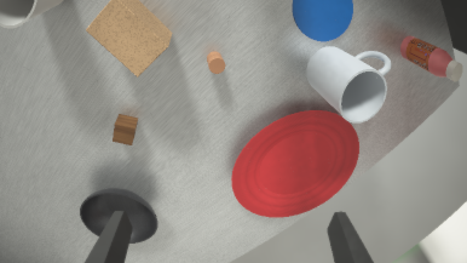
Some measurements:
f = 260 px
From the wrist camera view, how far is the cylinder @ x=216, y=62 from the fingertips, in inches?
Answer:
9.1 inches
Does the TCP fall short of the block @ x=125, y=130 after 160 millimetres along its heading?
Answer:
Yes
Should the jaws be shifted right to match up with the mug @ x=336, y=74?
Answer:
Yes
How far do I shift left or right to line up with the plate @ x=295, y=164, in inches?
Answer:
4.8 inches right
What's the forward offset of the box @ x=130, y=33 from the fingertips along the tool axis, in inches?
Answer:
6.7 inches
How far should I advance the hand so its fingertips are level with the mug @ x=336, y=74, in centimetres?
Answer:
21.1 centimetres
